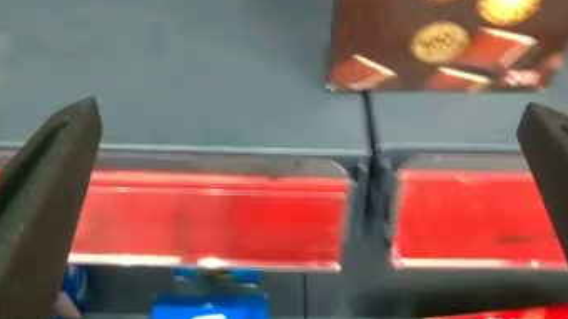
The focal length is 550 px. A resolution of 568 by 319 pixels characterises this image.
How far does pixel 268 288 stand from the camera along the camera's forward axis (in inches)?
23.24

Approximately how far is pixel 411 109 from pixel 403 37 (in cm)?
3.1

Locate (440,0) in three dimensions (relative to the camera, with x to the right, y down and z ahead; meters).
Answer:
(0.052, -0.053, 0.181)

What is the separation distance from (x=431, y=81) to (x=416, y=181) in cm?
4.3

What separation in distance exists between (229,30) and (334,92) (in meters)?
0.057

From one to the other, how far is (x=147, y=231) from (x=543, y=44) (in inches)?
6.36

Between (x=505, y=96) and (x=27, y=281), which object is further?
(x=505, y=96)

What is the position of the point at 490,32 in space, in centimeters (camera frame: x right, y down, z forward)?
(7.3, -4.5, 19.3)

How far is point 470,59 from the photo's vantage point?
20.3 cm

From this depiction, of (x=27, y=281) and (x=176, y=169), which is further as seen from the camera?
(x=176, y=169)

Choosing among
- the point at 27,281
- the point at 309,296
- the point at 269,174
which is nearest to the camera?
the point at 27,281

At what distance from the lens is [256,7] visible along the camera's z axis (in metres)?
0.247

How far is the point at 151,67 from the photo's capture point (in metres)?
0.223

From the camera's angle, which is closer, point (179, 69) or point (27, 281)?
point (27, 281)

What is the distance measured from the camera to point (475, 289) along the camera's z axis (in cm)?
59.2

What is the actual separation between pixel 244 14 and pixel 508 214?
0.453ft

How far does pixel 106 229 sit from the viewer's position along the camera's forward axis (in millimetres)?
207

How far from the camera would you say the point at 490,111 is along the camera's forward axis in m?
0.212

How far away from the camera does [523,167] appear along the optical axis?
7.82 inches

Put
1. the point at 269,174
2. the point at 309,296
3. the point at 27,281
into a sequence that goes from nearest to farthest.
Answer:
the point at 27,281
the point at 269,174
the point at 309,296

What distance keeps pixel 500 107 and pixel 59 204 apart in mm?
173

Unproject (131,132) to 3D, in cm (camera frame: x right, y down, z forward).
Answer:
(-5.7, -1.0, 20.3)

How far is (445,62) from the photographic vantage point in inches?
8.03
